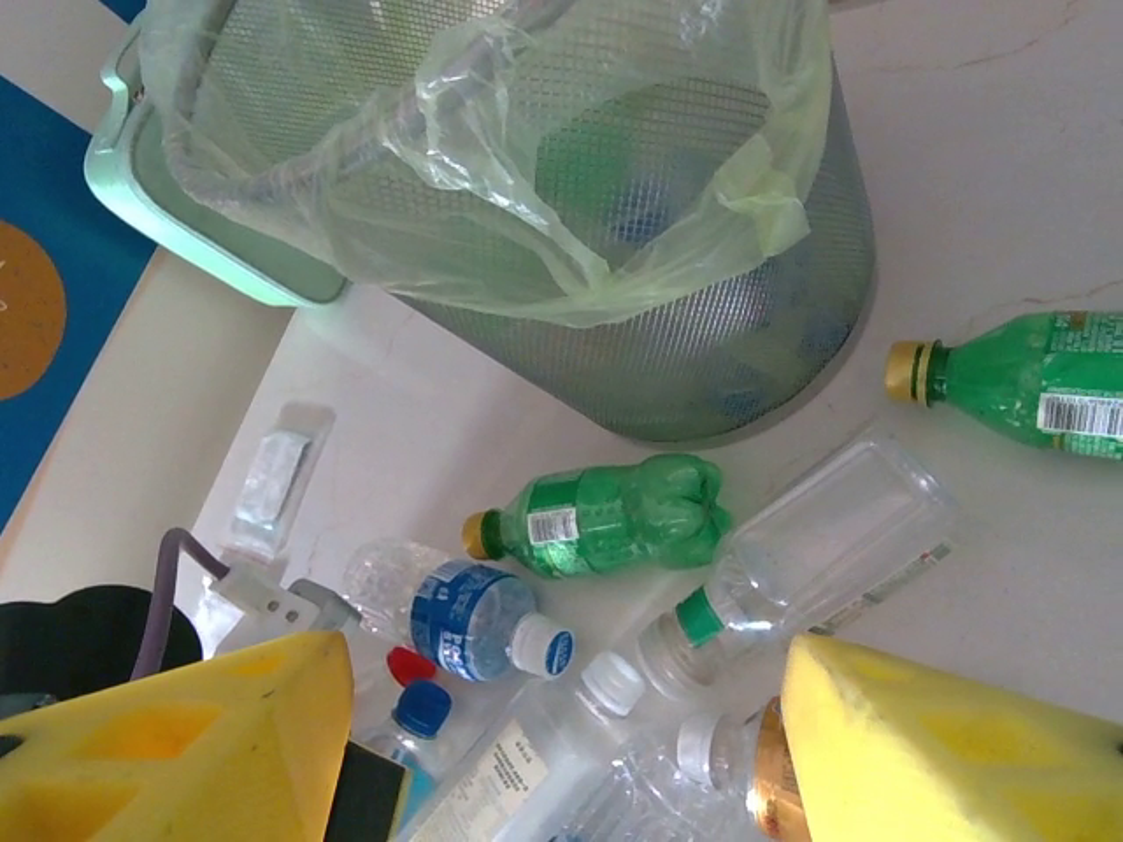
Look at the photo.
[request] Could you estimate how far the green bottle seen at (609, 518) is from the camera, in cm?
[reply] About 36.1 cm from the camera.
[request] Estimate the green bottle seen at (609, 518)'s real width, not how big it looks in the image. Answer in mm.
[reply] About 57 mm, judging by the image.
